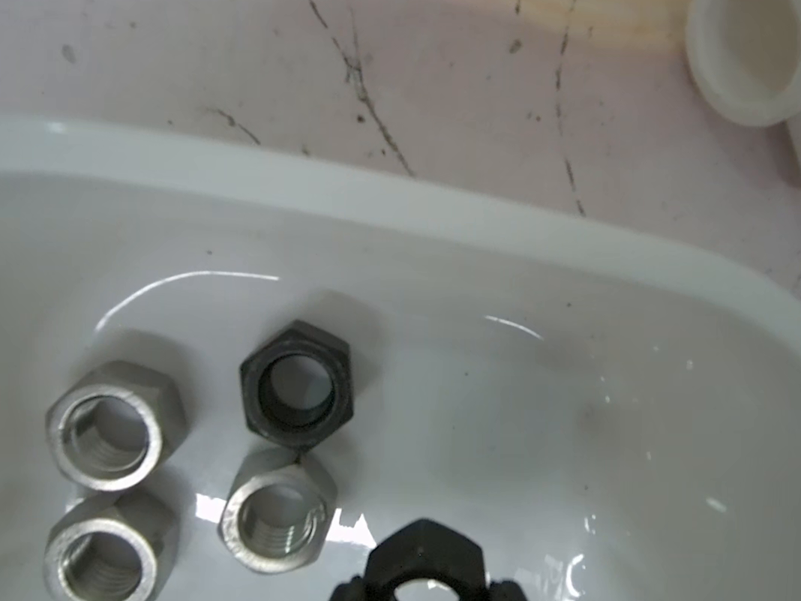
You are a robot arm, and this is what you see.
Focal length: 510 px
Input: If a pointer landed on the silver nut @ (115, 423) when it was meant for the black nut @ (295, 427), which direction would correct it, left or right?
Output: right
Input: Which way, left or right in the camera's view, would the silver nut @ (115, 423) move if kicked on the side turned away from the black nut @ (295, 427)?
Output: right
